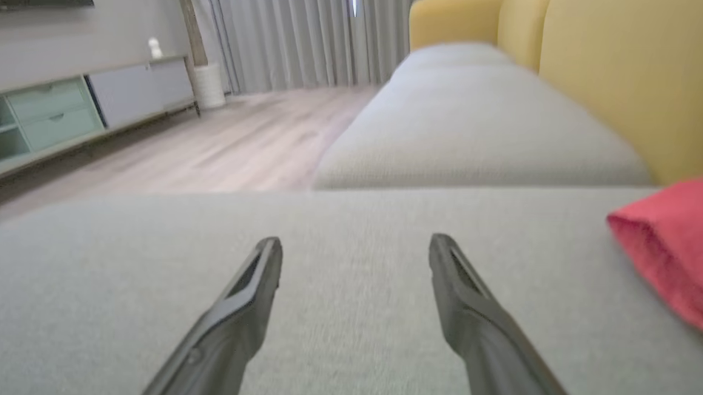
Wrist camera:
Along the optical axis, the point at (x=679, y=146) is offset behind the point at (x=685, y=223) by 30.5 cm.
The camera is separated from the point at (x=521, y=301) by 23.9 cm.
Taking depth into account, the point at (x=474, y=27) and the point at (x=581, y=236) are 254.9 cm apart.
